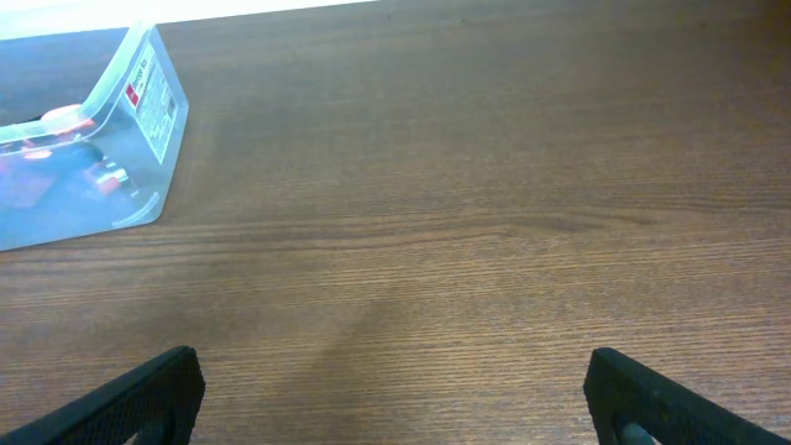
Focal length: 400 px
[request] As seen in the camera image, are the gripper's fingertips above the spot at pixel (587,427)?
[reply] yes
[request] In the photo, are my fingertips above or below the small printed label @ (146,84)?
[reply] below
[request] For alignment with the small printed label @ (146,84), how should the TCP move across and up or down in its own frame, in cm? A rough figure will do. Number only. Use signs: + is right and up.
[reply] -18, 4
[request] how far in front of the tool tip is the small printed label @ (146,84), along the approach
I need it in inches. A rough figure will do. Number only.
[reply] 9
